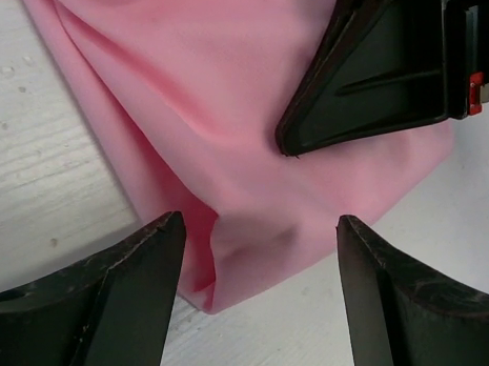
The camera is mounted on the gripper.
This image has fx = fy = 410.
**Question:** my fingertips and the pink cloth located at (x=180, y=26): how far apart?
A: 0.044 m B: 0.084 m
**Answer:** B

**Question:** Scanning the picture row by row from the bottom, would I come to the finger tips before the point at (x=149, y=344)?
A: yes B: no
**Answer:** B

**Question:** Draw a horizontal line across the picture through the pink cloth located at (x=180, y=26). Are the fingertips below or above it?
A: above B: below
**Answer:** B

